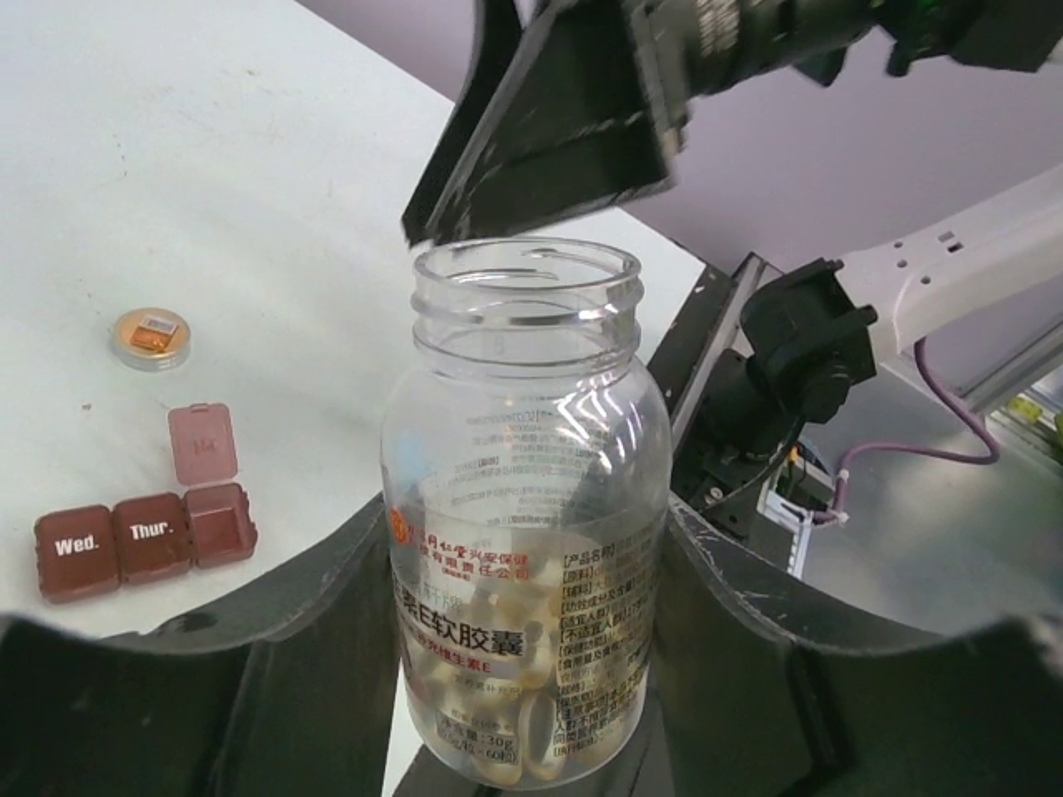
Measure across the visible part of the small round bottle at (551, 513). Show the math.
Actual size ≈ 4.5 cm
Opposite edges: (389, 513), (665, 513)
Size in pixels = 665 − 389 = 276 px
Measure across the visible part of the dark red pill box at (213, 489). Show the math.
Actual size ≈ 7.9 cm
Opposite edges: (196, 406), (229, 562)
Size in pixels = √((229 − 196)² + (562 − 406)²) = 159 px
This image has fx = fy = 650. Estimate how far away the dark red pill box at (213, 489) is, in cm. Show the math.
Distance = focal length × actual size ÷ size in pixels = 650 × 7.9 ÷ 159 = 32.3 cm
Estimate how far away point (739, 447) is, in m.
0.49
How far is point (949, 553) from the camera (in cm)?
55.1
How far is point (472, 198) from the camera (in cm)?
20.5
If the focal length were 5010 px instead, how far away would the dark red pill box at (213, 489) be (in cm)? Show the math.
Distance = focal length × actual size ÷ size in pixels = 5010 × 7.9 ÷ 159 = 248.9 cm
